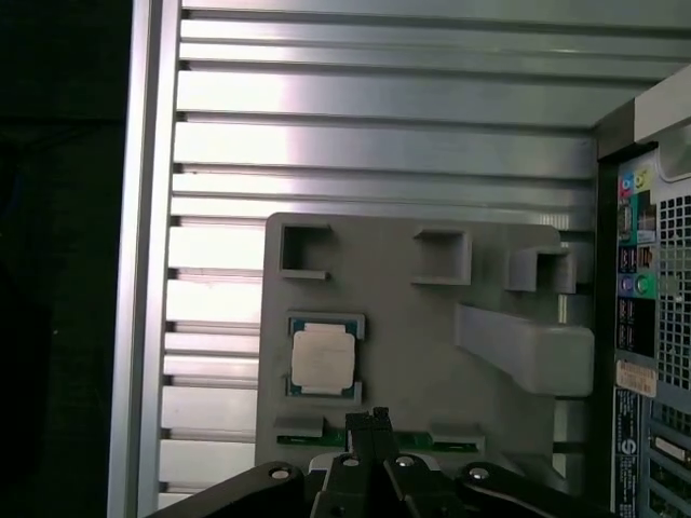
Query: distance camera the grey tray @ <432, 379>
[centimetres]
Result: Approximately 31.3 centimetres.
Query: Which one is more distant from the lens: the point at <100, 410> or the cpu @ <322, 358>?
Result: The point at <100, 410> is the farther one.
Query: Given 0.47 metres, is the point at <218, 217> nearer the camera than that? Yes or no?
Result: Yes
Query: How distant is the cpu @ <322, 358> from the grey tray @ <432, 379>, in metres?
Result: Around 0.083 metres.
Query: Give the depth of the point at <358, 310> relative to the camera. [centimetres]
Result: I'd say 31.4 centimetres.
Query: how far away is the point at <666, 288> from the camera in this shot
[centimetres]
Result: 25.6 centimetres from the camera.
